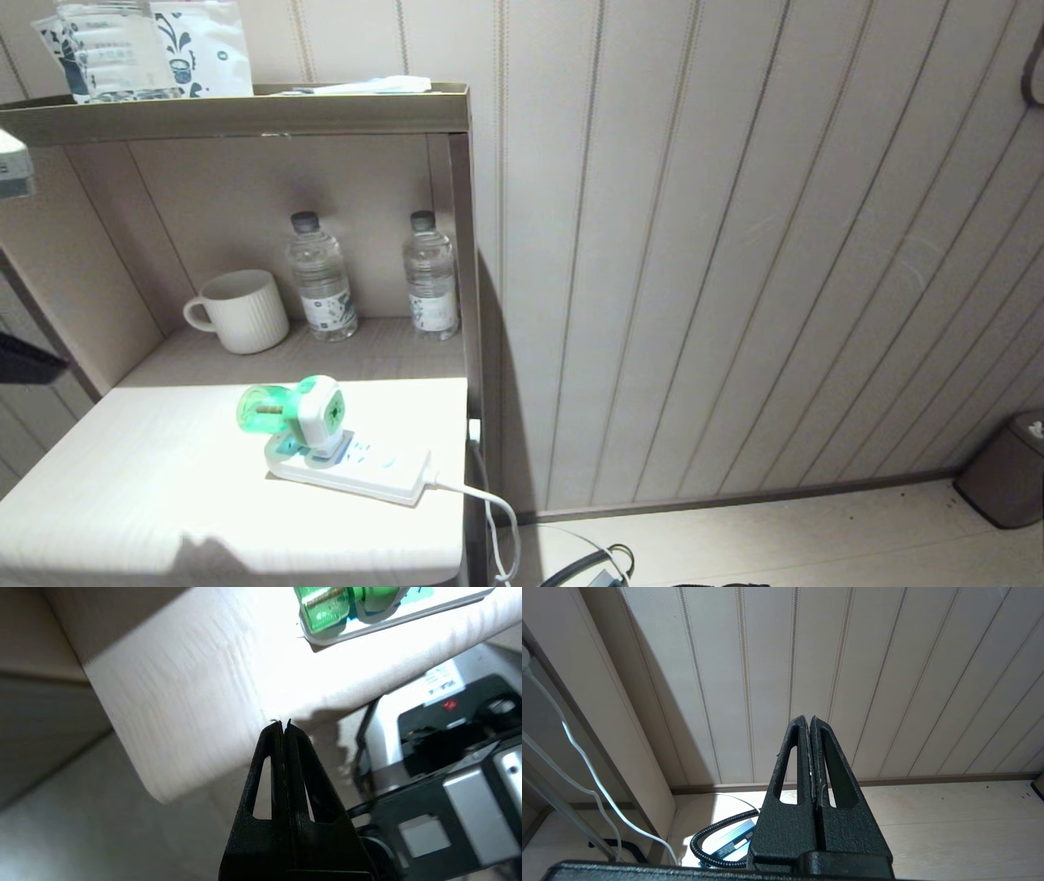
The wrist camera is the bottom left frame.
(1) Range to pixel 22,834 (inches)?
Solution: Its depth is about 54.7 inches.
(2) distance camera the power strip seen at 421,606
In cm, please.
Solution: Around 25.8 centimetres.
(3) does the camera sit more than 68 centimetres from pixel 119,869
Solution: yes
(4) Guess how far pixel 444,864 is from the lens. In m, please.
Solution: It's roughly 0.414 metres from the lens.
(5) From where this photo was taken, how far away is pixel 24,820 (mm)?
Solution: The camera is 1372 millimetres from pixel 24,820.
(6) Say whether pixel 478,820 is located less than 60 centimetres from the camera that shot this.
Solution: yes
